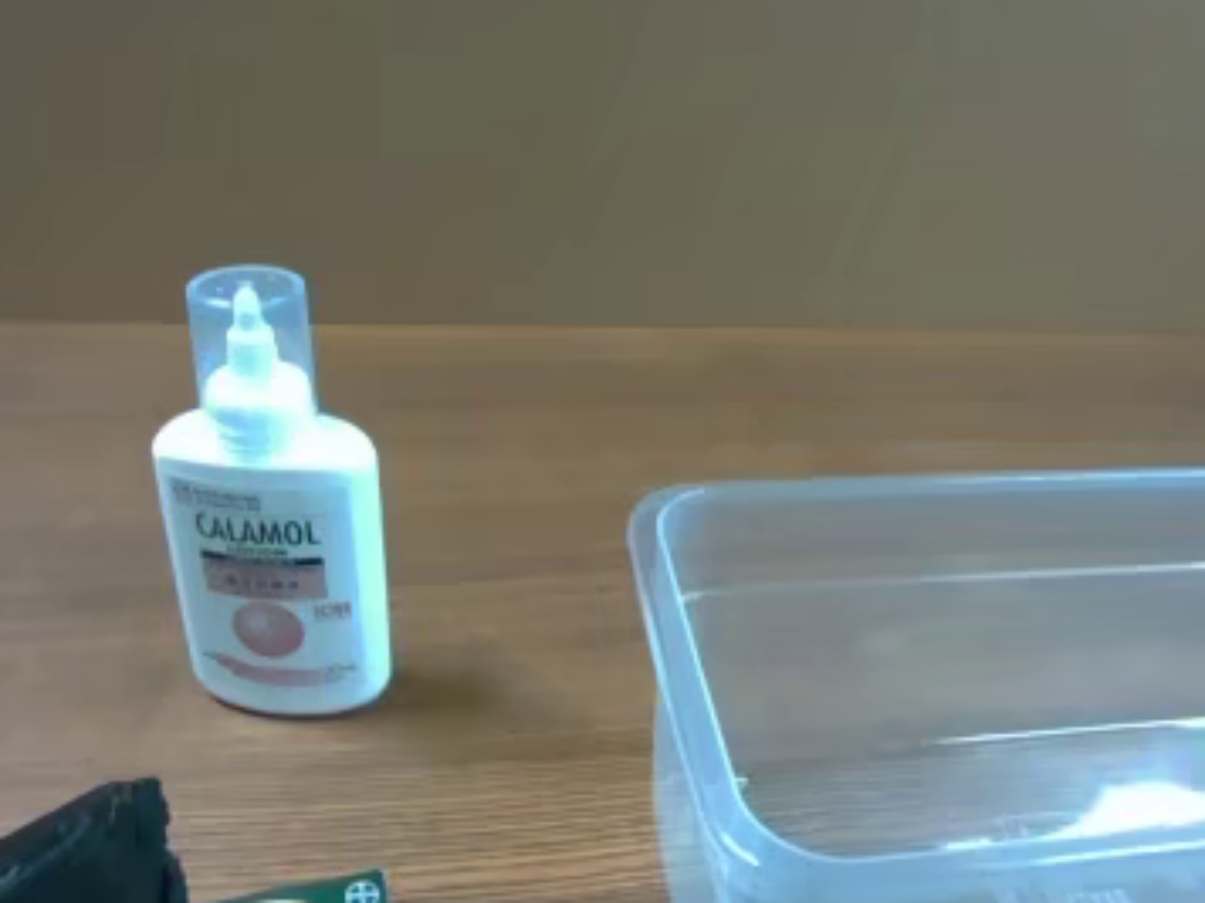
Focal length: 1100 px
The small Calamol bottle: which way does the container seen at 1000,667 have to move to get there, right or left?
left
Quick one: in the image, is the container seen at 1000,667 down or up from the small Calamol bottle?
down
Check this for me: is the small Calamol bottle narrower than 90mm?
Yes.
